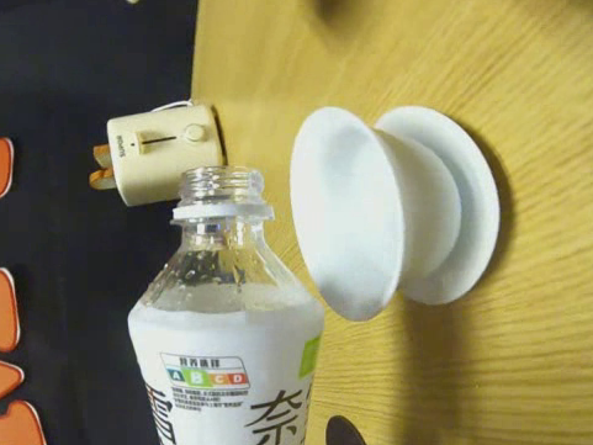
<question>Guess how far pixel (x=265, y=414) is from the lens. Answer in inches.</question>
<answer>3.4 in.</answer>
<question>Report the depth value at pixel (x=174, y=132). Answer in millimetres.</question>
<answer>500 mm.</answer>
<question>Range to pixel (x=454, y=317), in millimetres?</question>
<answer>154 mm.</answer>
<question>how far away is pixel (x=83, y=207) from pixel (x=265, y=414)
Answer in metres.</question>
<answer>0.668 m.</answer>
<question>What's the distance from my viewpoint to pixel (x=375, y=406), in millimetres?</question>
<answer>222 mm.</answer>
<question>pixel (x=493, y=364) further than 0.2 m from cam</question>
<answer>No.</answer>
